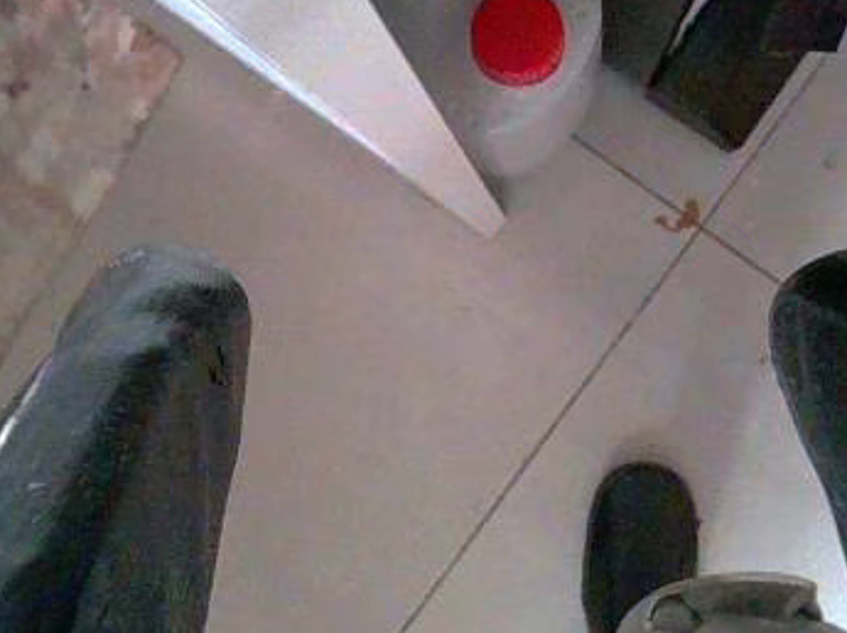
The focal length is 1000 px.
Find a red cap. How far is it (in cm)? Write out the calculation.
Position in the image: (519, 25)
Endpoints: (472, 35), (563, 35)
Apparent size = 563 - 472 = 91 px
Real size ≈ 4.1 cm
Distance = focal length * real size / apparent size = 1000 * 4.1 / 91 = 45.1 cm
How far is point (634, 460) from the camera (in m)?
0.666
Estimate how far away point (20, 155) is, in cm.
74.1
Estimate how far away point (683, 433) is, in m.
0.663
